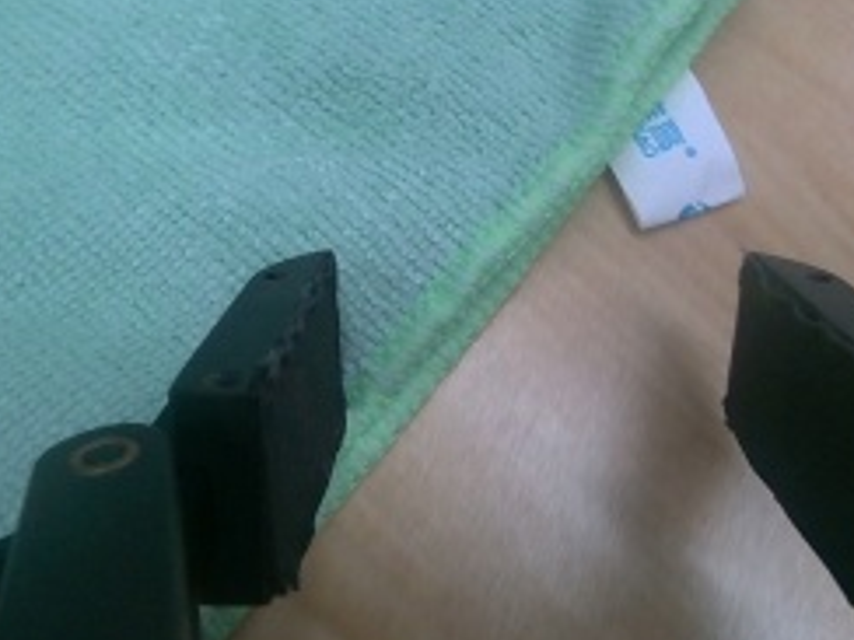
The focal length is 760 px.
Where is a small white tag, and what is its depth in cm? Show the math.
Pixel: (677, 169)
Edges: (650, 117), (698, 214)
Apparent span = sqrt((698 - 650)^2 + (214 - 117)^2) = 108 px
Real span ≈ 1.8 cm
Depth = focal length * real span / apparent span = 760 * 1.8 / 108 = 12.7 cm
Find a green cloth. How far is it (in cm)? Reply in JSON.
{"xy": [124, 71], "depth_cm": 11.1}
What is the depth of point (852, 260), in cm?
12.5
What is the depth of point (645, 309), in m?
0.12
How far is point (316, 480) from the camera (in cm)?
7.9
